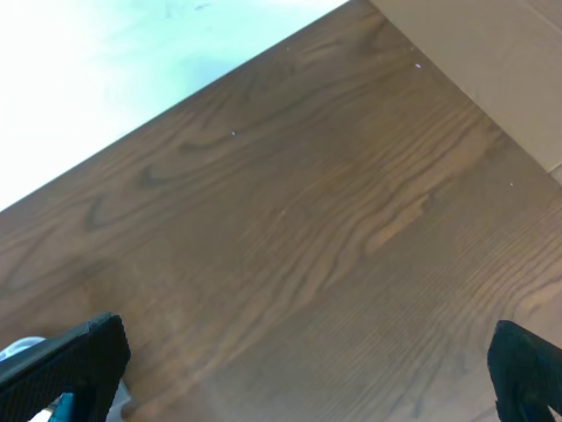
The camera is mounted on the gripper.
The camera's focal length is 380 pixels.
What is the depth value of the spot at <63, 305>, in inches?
approximately 19.9 in

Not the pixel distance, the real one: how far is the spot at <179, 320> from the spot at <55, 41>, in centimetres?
approximately 42.5 cm

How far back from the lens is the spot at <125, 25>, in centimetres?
approximately 56.1 cm

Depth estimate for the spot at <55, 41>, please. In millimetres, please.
approximately 546 mm

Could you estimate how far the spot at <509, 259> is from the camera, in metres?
approximately 0.476 m

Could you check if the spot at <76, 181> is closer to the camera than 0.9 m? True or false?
true

